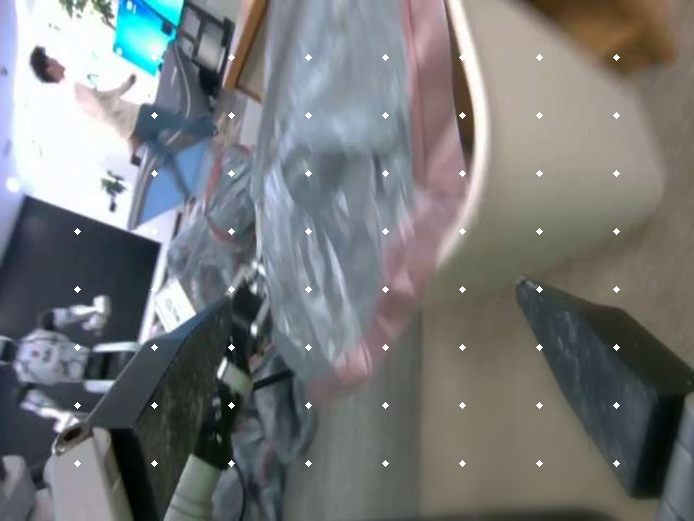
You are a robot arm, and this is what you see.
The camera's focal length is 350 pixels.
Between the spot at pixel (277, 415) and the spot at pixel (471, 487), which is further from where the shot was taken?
the spot at pixel (277, 415)
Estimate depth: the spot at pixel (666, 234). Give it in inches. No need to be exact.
16 in
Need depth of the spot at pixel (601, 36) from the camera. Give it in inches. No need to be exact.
17 in
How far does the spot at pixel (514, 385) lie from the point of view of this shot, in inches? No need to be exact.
19 in
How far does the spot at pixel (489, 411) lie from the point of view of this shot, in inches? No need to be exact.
20 in
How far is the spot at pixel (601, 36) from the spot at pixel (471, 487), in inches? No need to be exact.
19 in
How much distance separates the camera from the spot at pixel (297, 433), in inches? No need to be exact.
36 in
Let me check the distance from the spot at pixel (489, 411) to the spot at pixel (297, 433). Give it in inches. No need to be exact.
22 in
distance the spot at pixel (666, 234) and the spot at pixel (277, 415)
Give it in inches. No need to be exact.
32 in
